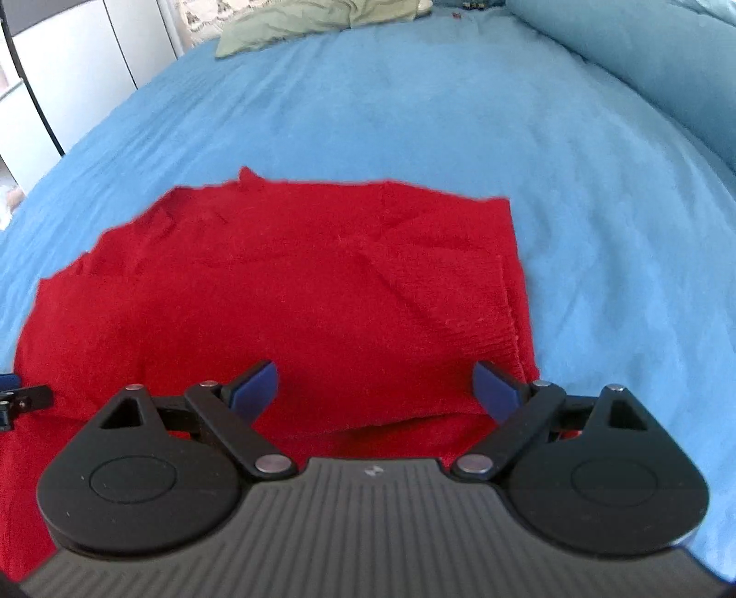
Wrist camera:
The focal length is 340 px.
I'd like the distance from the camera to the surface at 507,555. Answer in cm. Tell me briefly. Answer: Around 3.8 cm.
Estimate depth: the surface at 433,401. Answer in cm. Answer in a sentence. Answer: It's about 13.8 cm away.
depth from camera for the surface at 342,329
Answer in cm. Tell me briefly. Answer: About 15.3 cm.
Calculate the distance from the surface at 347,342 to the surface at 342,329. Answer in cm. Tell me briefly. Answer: Best guess: 0.7 cm.
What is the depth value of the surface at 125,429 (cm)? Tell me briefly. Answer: Depth: 6.0 cm.
